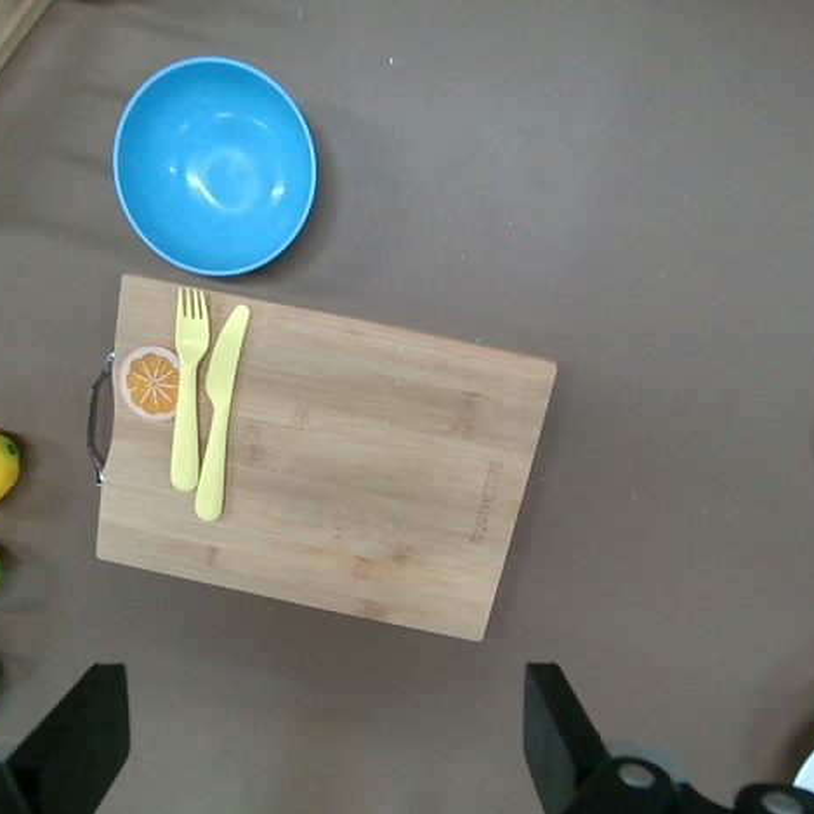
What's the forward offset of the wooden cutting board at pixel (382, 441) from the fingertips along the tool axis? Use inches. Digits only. 14.0
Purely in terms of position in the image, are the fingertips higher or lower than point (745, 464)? lower
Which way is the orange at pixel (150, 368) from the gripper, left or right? left
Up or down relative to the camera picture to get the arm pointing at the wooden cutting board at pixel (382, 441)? up
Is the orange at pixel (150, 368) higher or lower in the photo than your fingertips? higher
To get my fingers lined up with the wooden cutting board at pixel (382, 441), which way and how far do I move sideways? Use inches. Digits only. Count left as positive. -0.8
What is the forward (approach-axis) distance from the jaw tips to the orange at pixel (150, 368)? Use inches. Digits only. 14.1
